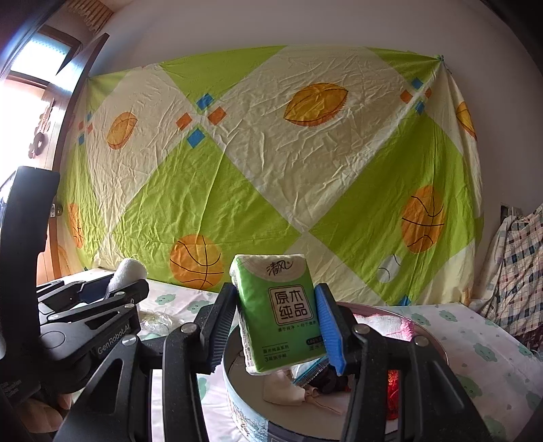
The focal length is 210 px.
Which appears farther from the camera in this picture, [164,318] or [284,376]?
[164,318]

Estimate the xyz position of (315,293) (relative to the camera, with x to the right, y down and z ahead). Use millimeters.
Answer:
(23, 33, 111)

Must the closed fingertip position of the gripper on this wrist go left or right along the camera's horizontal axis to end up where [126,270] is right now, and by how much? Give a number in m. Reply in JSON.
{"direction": "left", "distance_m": 0.140}

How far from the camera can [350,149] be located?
15.90 inches

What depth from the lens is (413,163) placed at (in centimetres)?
39.8

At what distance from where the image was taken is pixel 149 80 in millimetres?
427

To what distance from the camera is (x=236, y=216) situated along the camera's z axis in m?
0.439

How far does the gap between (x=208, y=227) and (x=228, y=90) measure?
337 mm

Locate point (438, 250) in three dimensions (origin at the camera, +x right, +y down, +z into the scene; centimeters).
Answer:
(41.5, 4.2, 40.3)

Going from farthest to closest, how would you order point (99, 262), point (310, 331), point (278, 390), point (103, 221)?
point (99, 262)
point (103, 221)
point (278, 390)
point (310, 331)

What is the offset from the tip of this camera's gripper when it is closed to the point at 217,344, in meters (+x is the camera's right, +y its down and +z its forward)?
(-0.024, 0.007, -0.056)

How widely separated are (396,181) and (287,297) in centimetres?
44.2

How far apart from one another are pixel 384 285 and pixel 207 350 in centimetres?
47.8

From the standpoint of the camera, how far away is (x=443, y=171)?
379 mm

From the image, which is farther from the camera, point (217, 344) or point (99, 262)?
point (99, 262)

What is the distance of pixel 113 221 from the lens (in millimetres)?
484

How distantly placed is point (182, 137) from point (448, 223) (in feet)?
2.283

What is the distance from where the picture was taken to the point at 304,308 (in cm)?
10.5

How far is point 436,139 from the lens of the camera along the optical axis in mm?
373

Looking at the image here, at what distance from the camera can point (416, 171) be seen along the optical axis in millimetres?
401

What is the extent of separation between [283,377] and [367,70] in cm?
64.1

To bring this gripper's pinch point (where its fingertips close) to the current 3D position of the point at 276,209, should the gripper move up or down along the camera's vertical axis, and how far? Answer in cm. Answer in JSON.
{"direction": "up", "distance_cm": 8.7}

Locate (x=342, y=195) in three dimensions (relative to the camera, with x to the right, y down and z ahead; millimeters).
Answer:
(144, -81, 416)

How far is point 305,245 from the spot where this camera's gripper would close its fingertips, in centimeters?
33.0

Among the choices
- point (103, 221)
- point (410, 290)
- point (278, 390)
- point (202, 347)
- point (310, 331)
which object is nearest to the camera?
point (202, 347)

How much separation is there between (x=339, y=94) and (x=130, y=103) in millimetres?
611

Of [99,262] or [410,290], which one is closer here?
[410,290]
